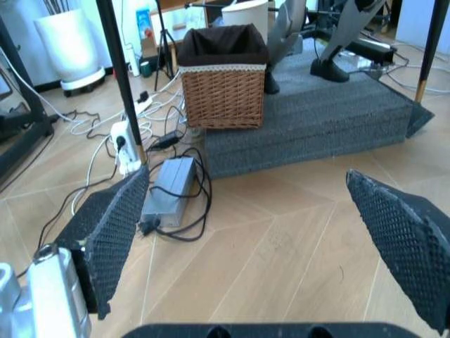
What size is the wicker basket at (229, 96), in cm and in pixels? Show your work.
Physical size ~ 28.7 cm
Edges: (185, 96), (262, 96)
Size in pixels = 262 - 185 = 77 px
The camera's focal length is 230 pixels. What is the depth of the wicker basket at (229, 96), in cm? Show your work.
Depth = focal length * physical size / size in pixels = 230 * 28.7 / 77 = 85.7 cm
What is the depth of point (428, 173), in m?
0.755
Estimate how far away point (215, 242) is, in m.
0.706
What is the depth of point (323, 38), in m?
1.684
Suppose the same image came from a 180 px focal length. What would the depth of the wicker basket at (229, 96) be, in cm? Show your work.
Depth = focal length * physical size / size in pixels = 180 * 28.7 / 77 = 67.1 cm
